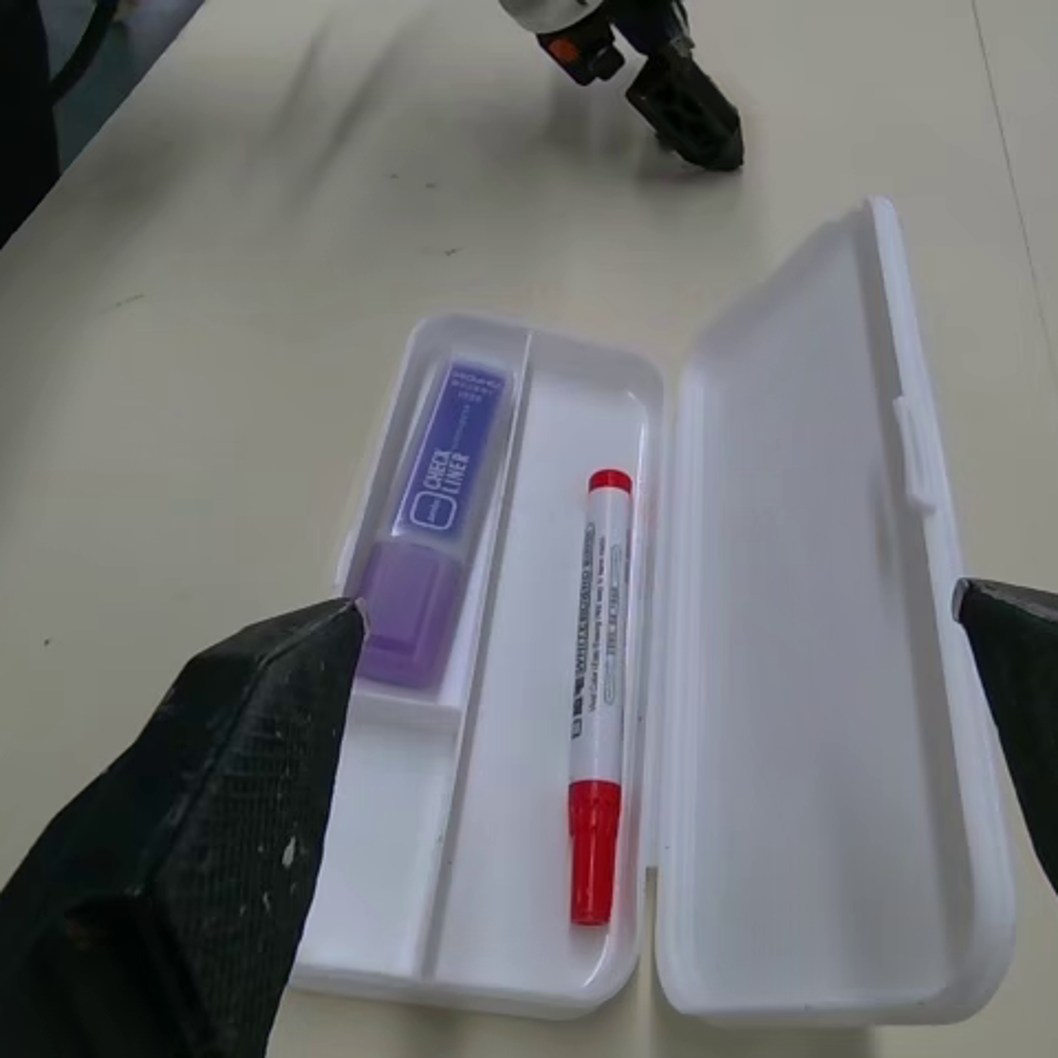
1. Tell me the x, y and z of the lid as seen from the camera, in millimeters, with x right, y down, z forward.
47, 66, 157
